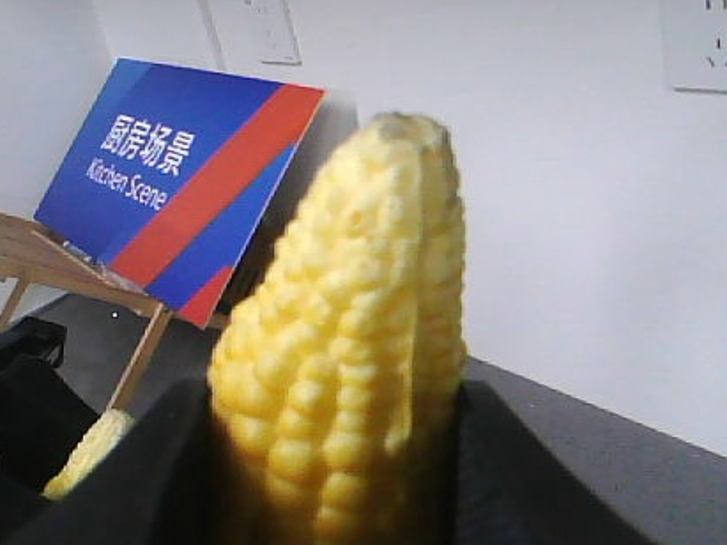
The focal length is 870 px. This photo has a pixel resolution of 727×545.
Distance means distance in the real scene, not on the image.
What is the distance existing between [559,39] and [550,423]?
403mm

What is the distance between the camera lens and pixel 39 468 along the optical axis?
0.309 meters

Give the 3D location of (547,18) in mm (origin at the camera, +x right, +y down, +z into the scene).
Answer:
(156, -217, 742)

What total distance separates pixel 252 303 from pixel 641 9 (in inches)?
25.27

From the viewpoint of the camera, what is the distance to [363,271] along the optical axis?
0.329 feet

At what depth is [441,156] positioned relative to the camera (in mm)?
105

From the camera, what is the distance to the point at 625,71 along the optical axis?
71.1 centimetres

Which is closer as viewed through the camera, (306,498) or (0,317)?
(306,498)

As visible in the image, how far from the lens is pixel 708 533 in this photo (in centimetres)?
76.9

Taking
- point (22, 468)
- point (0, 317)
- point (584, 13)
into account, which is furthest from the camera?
point (0, 317)

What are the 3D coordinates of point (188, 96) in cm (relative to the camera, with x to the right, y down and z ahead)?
(-23.6, -23.8, 115.8)

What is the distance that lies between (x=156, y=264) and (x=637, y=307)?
0.552 m

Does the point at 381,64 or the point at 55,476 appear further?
the point at 381,64

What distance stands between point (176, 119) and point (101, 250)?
0.664 feet

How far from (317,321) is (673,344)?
0.777 metres

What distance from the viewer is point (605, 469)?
0.857m

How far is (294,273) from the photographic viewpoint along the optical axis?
10.4 centimetres

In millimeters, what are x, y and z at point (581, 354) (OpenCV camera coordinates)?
(224, 84, 920)

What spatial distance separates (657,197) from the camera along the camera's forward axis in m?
0.750

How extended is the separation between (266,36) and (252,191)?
8.58 inches

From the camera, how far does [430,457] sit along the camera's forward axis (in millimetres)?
107

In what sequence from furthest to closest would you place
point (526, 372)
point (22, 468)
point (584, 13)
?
1. point (526, 372)
2. point (584, 13)
3. point (22, 468)
